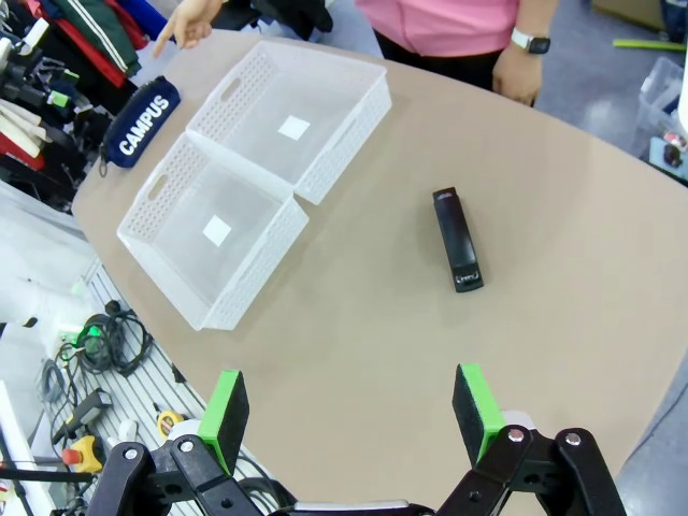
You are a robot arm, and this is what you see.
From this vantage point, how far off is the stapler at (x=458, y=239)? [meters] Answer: 0.411 meters
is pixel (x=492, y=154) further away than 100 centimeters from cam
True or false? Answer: False
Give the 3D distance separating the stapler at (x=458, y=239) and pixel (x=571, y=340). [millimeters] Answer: 169 millimeters
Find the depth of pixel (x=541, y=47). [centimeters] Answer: 45.3 centimeters
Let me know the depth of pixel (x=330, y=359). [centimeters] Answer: 46.7 centimeters
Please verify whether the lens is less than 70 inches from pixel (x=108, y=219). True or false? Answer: True
